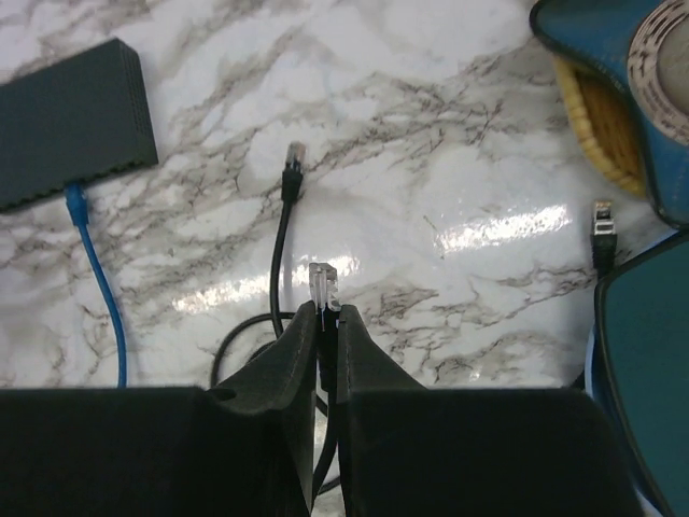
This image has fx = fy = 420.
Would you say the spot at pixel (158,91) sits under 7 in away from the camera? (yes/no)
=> no
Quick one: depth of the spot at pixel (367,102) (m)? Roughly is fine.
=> That's 0.31 m.
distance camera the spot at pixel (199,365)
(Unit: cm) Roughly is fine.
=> Roughly 32 cm.
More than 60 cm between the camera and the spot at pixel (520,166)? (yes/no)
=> no
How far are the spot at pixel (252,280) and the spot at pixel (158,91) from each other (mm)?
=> I get 178 mm.
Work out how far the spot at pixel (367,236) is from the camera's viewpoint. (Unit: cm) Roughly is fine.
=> The spot at pixel (367,236) sits about 30 cm away.
